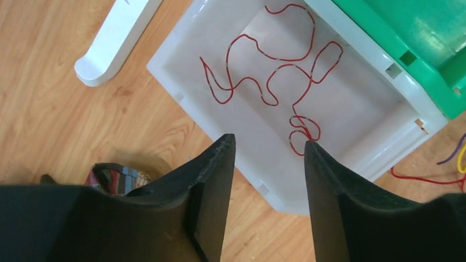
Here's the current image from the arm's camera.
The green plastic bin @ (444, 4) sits 8 inches from the camera.
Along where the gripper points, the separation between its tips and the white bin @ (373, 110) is 3 inches.
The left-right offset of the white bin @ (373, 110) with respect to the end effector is 3 inches right.
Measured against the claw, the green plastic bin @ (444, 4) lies right.
